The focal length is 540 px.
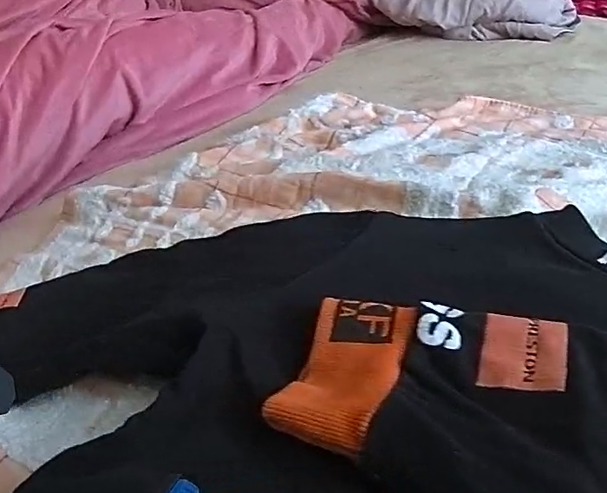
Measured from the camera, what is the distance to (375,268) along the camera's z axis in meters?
0.307

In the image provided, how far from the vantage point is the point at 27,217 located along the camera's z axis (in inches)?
22.92

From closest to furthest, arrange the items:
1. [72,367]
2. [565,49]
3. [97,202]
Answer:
1. [72,367]
2. [97,202]
3. [565,49]

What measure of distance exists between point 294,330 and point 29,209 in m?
0.490

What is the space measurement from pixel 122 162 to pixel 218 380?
492 mm

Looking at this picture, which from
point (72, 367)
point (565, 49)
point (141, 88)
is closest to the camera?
point (72, 367)

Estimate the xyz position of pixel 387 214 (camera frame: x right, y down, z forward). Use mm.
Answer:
(56, -22, 355)

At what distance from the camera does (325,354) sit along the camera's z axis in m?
0.252

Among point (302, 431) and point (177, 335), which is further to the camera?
point (177, 335)

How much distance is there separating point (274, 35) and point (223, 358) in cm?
68.3

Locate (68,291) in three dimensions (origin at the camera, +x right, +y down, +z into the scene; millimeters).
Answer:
(-179, 27, 377)

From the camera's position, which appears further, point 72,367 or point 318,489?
point 72,367

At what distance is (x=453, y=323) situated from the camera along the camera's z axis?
25.2 cm

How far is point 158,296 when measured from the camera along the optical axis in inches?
12.80

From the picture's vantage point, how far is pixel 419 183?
38.9 centimetres

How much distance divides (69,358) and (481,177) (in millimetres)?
332

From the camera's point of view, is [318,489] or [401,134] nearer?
[318,489]

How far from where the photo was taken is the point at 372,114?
56.6 cm

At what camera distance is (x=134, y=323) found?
28.5cm

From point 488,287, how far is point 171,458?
0.612ft

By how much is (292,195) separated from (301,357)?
0.625 feet

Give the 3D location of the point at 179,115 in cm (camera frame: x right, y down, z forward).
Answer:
(-17.2, -17.9, 69.7)

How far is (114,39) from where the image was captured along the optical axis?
617 millimetres
